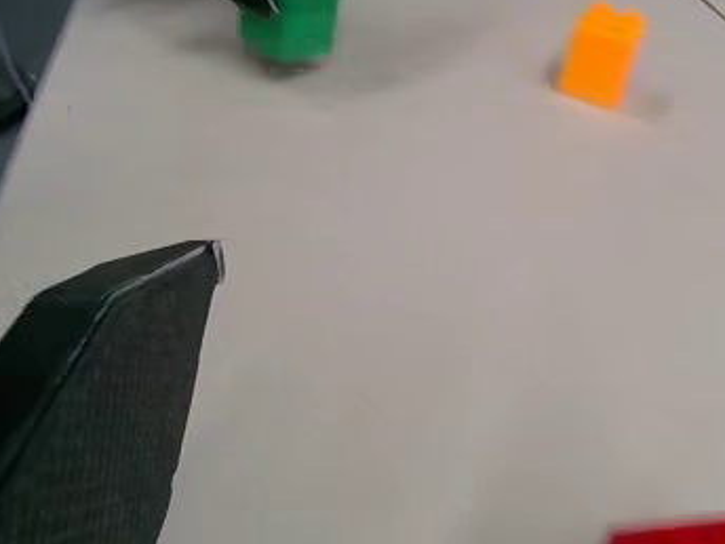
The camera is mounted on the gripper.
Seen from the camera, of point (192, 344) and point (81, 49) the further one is point (81, 49).
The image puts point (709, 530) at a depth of 15.6 cm.
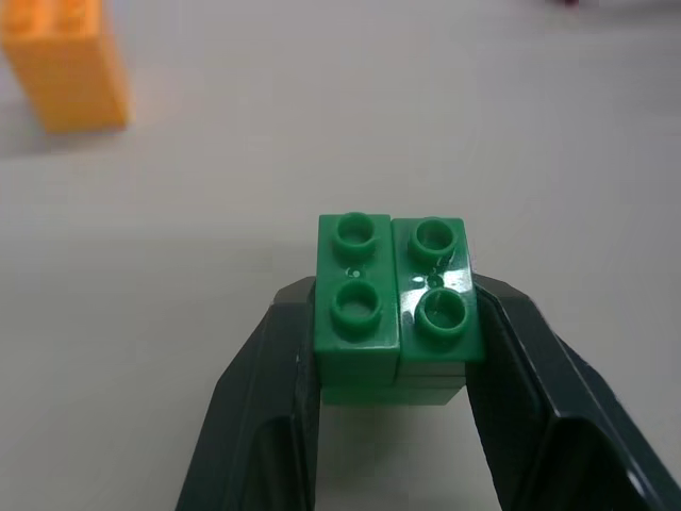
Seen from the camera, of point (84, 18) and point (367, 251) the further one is point (84, 18).
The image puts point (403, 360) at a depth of 7.6 cm.
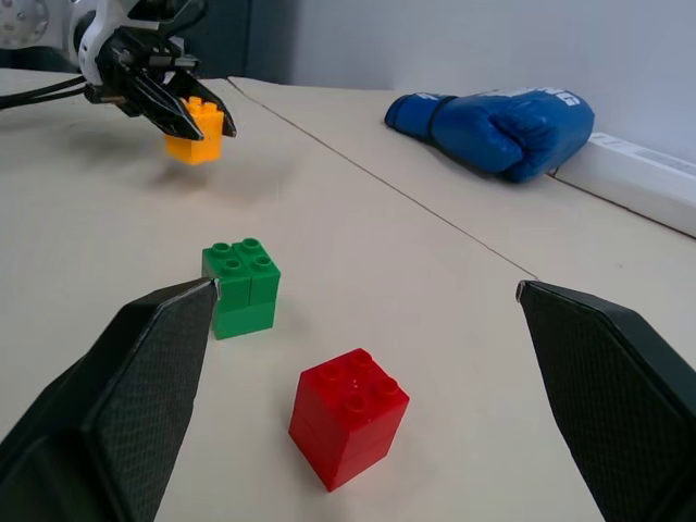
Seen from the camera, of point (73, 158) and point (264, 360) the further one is point (73, 158).
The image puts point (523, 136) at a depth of 47.3 cm.
